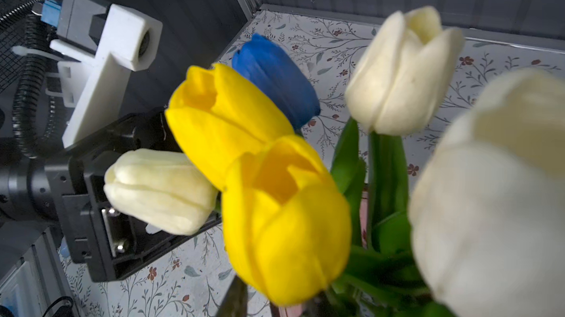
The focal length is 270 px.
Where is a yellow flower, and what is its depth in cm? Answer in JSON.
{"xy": [223, 118], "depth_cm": 8.2}
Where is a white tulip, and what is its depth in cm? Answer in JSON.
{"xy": [406, 67], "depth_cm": 8.8}
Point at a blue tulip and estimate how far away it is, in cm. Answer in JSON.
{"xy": [263, 64], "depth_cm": 10.7}
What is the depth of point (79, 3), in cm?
14.5
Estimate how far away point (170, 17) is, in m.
0.63
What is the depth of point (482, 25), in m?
0.42
